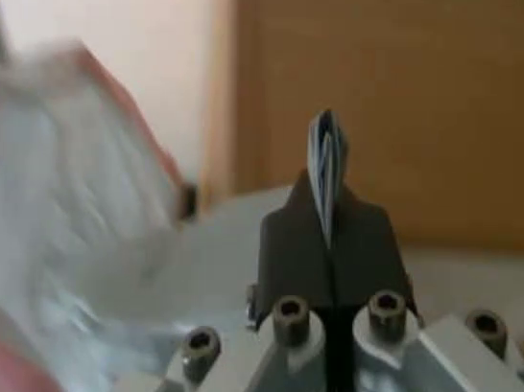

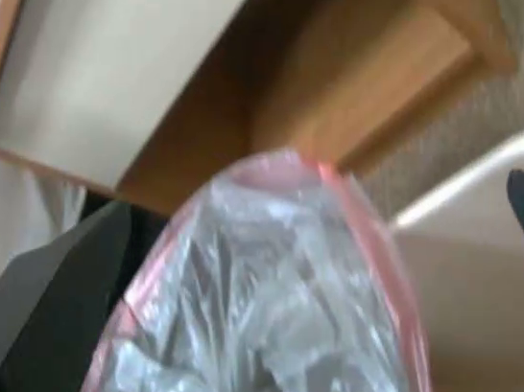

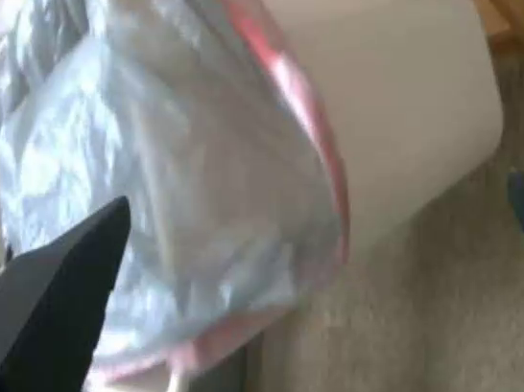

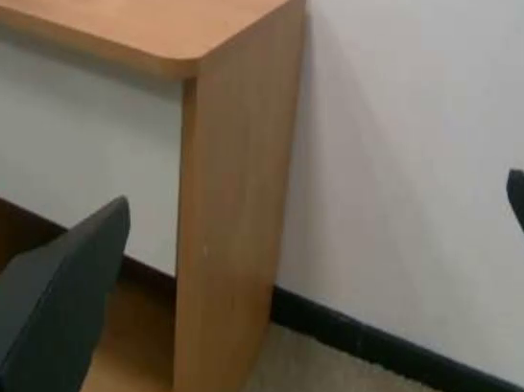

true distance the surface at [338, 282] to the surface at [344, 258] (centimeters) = 3.6
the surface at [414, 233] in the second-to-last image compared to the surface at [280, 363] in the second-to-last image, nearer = surface at [414, 233] in the second-to-last image
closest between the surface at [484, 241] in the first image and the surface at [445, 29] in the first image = surface at [484, 241] in the first image
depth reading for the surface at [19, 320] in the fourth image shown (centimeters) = 8.4
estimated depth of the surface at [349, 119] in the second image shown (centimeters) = 55.8
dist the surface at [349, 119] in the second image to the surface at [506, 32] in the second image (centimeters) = 18.5
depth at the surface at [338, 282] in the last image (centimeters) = 77.1
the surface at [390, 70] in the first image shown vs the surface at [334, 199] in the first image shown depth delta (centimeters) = 7.6
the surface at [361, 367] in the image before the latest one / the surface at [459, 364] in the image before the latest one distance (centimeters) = 13.9
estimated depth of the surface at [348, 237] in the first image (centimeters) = 11.5
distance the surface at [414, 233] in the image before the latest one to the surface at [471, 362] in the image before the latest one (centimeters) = 13.5
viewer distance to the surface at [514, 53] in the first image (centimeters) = 22.1
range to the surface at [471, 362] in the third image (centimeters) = 49.7
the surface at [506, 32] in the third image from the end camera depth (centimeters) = 47.4
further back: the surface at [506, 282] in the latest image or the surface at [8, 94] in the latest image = surface at [506, 282] in the latest image
